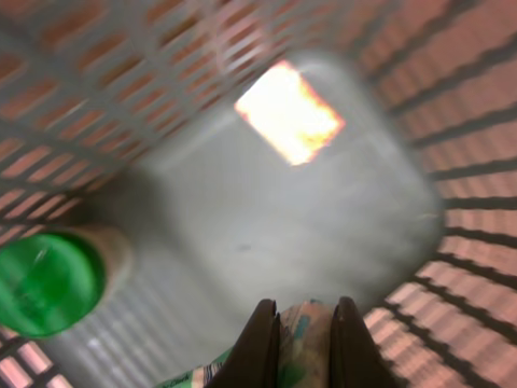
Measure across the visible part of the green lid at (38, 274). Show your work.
Actual size ≈ 6.4 cm
Edge pixels: (21, 239), (65, 328)
Size in pixels = √((65 − 21)² + (328 − 239)²) = 99 px
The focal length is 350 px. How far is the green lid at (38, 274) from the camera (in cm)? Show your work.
Depth = focal length × actual size ÷ size in pixels = 350 × 6.4 ÷ 99 = 22.6 cm
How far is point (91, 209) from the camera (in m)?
0.297
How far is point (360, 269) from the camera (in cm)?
33.2
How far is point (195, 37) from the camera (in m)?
0.177
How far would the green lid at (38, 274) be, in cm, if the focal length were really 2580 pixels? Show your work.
Depth = focal length × actual size ÷ size in pixels = 2580 × 6.4 ÷ 99 = 166.8 cm
